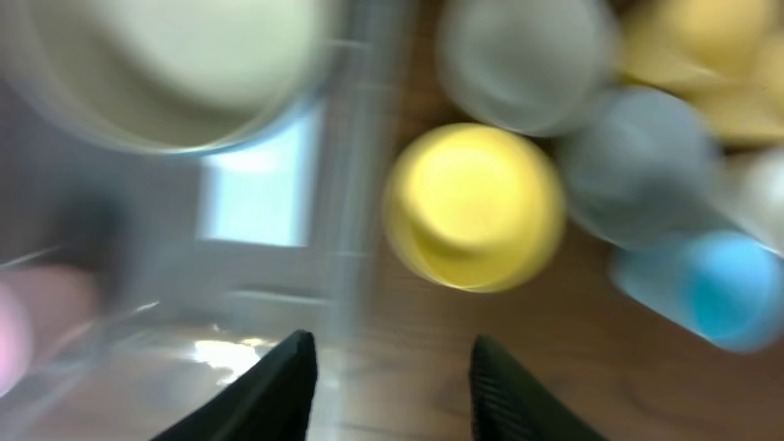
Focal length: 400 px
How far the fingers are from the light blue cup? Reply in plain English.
The light blue cup lies roughly 341 mm from the fingertips.
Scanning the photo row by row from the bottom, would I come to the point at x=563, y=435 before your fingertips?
Yes.
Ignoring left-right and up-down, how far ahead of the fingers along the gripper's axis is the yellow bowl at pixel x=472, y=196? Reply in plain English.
The approach depth from the fingertips to the yellow bowl at pixel x=472, y=196 is about 239 mm.
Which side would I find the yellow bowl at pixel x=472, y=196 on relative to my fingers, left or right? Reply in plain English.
Relative to the gripper, the yellow bowl at pixel x=472, y=196 is on the right.
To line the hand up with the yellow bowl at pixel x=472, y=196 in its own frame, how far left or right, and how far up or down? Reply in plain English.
The sideways and vertical offset from the gripper's axis to the yellow bowl at pixel x=472, y=196 is 68 mm right and 50 mm down.
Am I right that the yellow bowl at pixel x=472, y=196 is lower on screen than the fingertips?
No.
